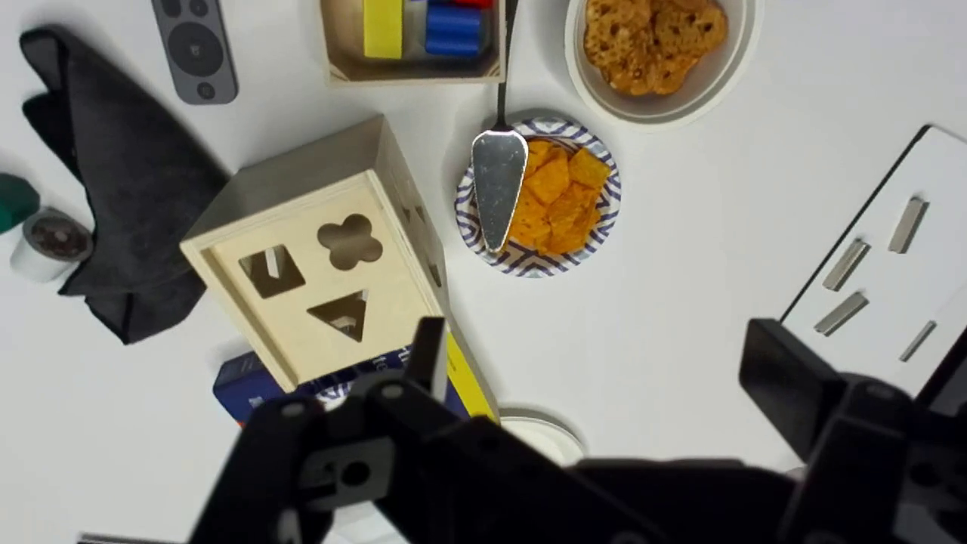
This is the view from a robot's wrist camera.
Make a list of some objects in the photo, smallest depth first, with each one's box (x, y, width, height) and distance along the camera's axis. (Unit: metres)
- wooden shape sorter box: [181, 117, 265, 274]; 0.393 m
- wooden shape sorter box: [318, 0, 190, 87]; 0.423 m
- gray remote control: [152, 0, 86, 104]; 0.428 m
- brown cookie: [654, 1, 74, 56]; 0.433 m
- black cloth: [20, 26, 207, 318]; 0.449 m
- white bowl: [564, 0, 201, 131]; 0.451 m
- brown cookie: [602, 48, 58, 48]; 0.454 m
- brown cookie: [653, 56, 46, 39]; 0.460 m
- orange cracker: [524, 140, 30, 38]; 0.485 m
- orange cracker: [569, 148, 41, 44]; 0.489 m
- orange cracker: [524, 147, 46, 59]; 0.498 m
- orange cracker: [548, 184, 49, 49]; 0.515 m
- orange cracker: [547, 207, 54, 47]; 0.523 m
- patterned paper bowl: [455, 118, 166, 160]; 0.531 m
- orange cracker: [508, 188, 43, 60]; 0.531 m

